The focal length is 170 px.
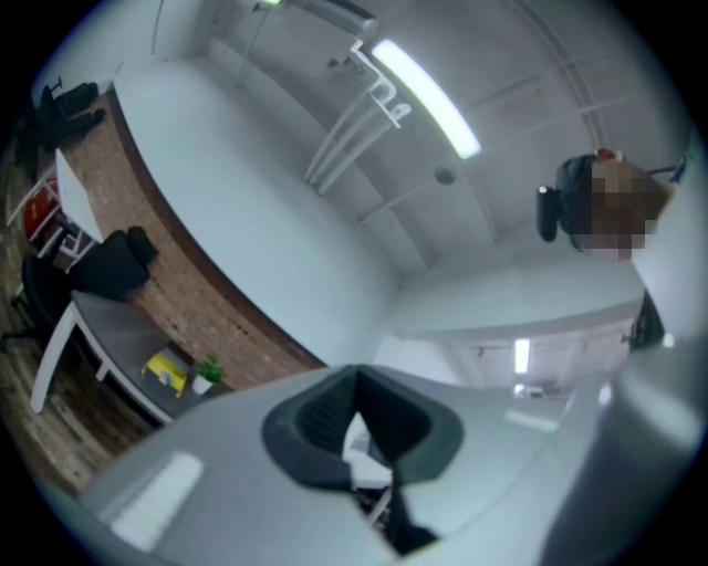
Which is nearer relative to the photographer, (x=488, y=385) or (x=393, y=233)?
(x=393, y=233)

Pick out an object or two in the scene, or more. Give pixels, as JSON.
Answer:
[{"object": "box", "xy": [169, 369]}]

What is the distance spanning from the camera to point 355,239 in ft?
6.504

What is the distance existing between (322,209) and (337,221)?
22.5 centimetres

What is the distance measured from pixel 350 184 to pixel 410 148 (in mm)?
783

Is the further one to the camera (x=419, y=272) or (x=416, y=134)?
(x=419, y=272)

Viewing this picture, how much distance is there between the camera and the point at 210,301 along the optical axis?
1.046m

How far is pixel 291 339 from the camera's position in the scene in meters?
1.404

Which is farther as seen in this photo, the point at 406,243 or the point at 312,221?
the point at 406,243

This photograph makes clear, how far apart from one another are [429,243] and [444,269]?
0.402 meters

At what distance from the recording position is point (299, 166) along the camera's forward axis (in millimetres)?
1635

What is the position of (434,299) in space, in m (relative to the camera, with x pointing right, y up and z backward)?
(0.864, -0.166, -1.727)

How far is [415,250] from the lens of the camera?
2053mm

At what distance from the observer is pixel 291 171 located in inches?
61.51

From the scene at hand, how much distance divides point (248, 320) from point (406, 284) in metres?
1.932

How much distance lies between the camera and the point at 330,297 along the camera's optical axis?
63.07 inches

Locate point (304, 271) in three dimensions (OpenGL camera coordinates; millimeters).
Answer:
(-465, 116, -1486)

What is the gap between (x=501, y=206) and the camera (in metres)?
1.384
